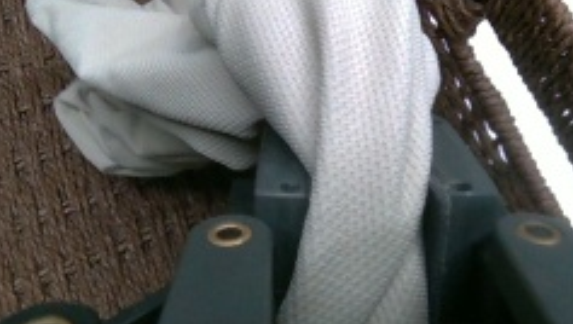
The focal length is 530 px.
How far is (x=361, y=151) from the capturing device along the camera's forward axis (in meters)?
0.079

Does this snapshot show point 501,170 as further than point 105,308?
No

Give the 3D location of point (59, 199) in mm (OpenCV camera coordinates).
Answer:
(-99, 16, 232)

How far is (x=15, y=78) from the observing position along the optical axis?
24.7 cm

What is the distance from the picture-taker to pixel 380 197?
79 millimetres

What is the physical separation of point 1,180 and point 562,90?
0.224m

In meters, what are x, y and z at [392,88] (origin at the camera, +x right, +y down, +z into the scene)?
(0.017, -0.011, 0.080)

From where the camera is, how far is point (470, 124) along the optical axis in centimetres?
20.7

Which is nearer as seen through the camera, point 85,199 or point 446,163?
point 446,163

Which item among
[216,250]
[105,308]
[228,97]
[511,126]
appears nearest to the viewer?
[216,250]

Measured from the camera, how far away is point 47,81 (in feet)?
0.812

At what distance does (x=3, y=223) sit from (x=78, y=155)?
4.1 cm

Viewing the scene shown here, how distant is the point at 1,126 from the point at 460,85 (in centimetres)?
20.2

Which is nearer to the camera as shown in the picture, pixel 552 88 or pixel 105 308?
pixel 552 88

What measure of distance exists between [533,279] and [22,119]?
235mm

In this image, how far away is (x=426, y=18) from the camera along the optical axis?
210mm

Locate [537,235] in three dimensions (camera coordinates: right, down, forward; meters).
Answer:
(0.036, 0.010, 0.074)

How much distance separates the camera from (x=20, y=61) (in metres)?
0.249

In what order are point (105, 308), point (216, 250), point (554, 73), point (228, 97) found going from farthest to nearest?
point (105, 308)
point (554, 73)
point (228, 97)
point (216, 250)

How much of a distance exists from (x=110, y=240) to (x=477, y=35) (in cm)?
17.2

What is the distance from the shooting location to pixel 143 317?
0.073 m

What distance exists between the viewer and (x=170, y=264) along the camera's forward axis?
0.745ft

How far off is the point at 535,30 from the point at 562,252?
10.6 cm
